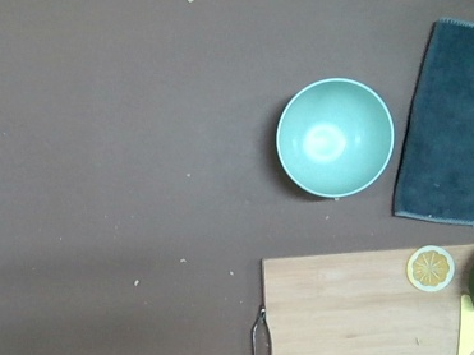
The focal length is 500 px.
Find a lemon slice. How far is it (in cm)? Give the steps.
Location: (431, 267)
Opposite edges: (414, 285), (447, 251)
Size in the image = √((447 - 414)² + (285 - 251)²) = 47 px
Actual size ≈ 5.8 cm
Depth = focal length × actual size / size in the image = 500 × 5.8 / 47 = 61.7 cm
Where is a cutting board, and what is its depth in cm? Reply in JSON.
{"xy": [362, 341], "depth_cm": 62.7}
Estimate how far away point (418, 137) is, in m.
0.60
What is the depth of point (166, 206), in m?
0.63
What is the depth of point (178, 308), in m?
0.64
